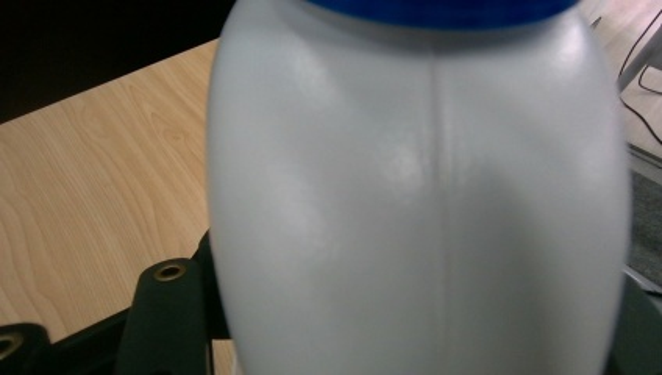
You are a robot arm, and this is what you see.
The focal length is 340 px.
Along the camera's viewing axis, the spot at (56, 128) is 0.409 meters out.
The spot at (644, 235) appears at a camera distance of 0.972 meters.
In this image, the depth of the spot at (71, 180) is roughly 0.361 meters.
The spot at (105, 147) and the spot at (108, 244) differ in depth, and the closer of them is the spot at (108, 244).
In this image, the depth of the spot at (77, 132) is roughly 0.406 meters.
